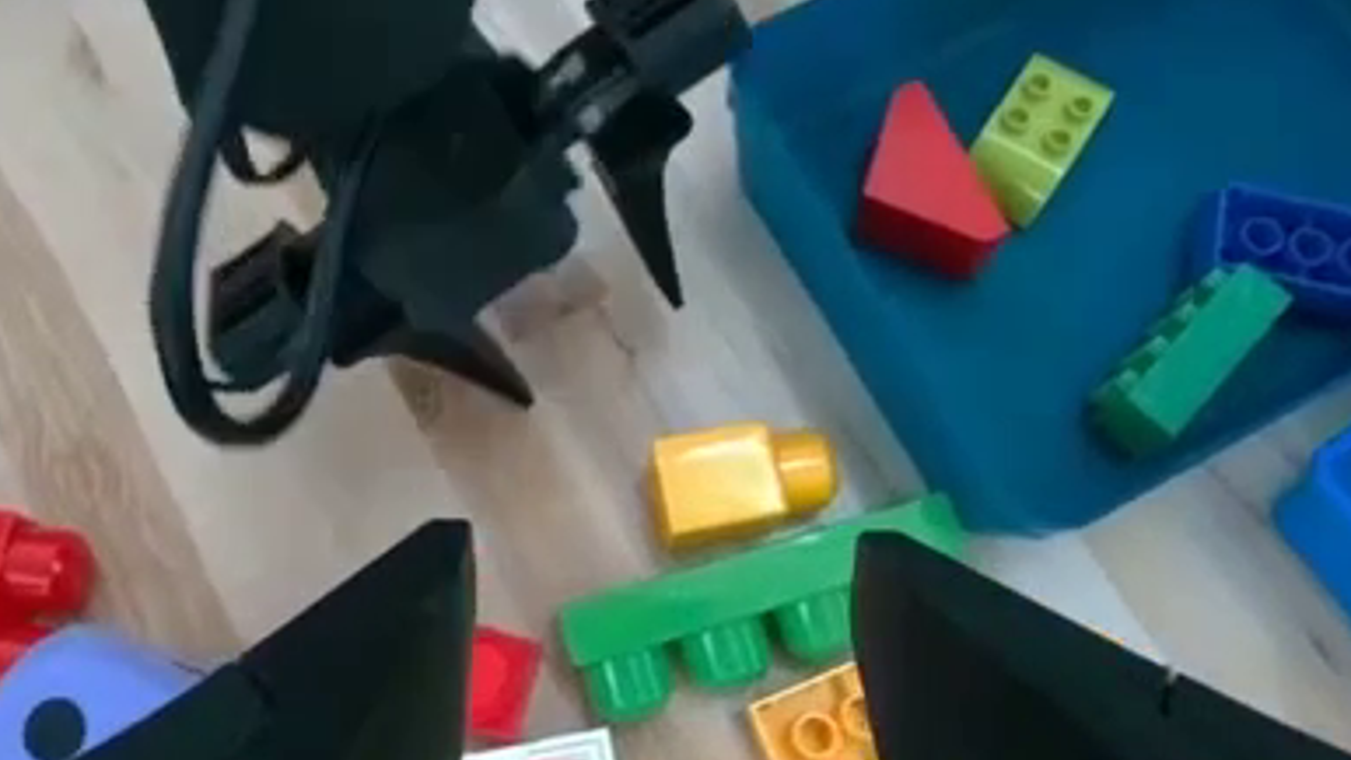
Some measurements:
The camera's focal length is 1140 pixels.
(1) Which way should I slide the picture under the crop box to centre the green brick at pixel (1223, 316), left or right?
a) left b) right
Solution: a
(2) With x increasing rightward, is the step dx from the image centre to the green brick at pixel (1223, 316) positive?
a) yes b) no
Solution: a
